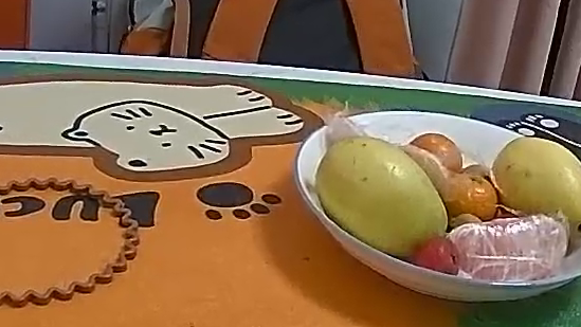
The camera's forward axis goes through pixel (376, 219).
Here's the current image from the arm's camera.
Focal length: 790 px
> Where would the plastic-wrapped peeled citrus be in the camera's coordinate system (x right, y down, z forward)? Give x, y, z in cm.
(8.6, 2.5, 45.0)
